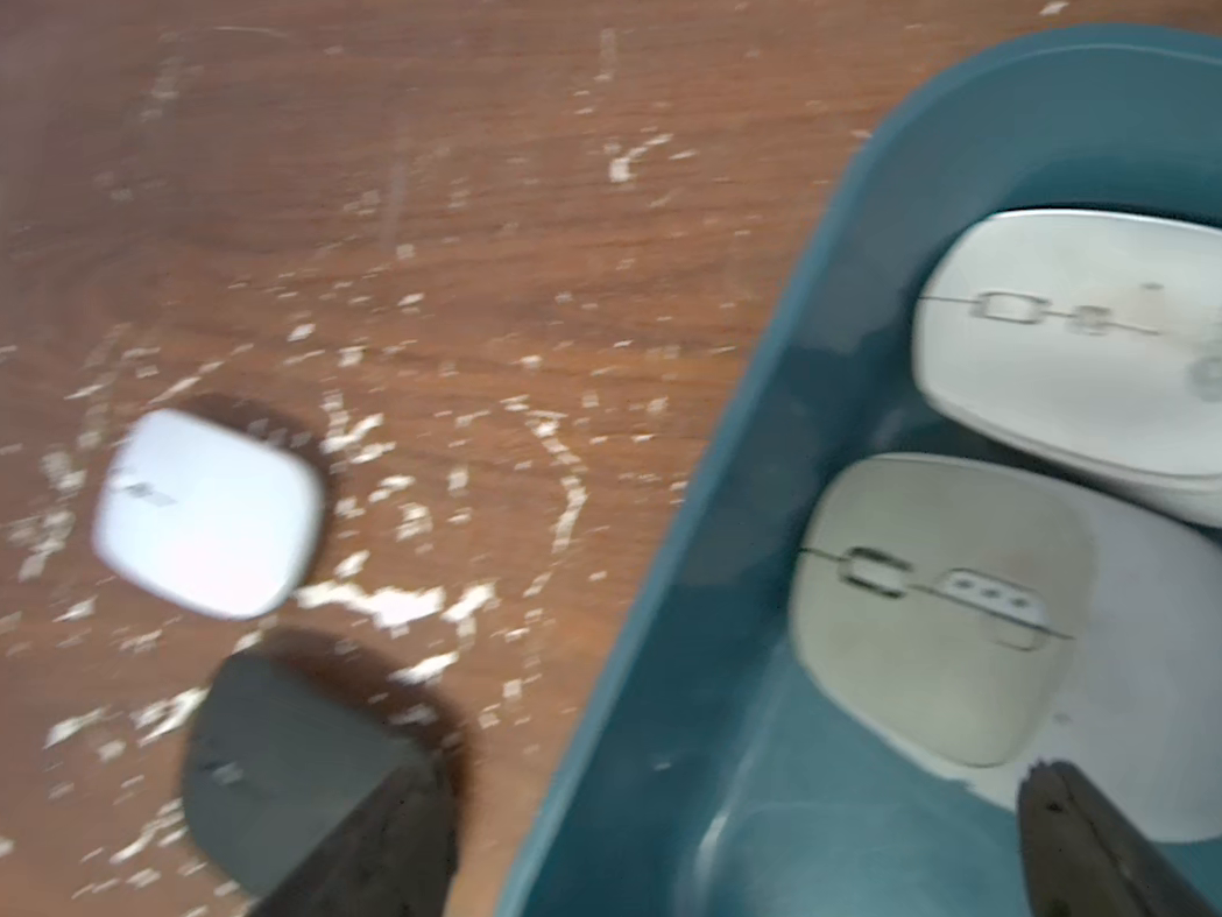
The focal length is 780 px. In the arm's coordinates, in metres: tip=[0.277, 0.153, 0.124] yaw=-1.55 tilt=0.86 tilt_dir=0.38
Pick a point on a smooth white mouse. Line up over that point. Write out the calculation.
Smooth white mouse: at (1023, 625)
Spot straight below the gripper: (892, 736)
Gap right in the picture ≈ 0.034 m
Gap up in the picture ≈ 0.023 m
Picture right, in the arm's axes = (cos(yaw), sin(yaw)) = (cos(-1.55), sin(-1.55)) = (0.021, -1.000)
Picture up, in the arm's axes = (-sin(yaw), cos(yaw)) = (1.000, 0.021)
Move = gap right * picture right + gap up * picture up = 0.034 * (0.021, -1.000) + 0.023 * (1.000, 0.021) = (0.024, -0.034) m
New position = tip + move = (0.277, 0.153) + (0.024, -0.034) = (0.301, 0.119) m
Length of the move = sqrt(0.024^2 + (-0.034)^2) = 0.042 m
Lined up to begin with (within 0.02 m)? 0.042 >= 0.02, so no
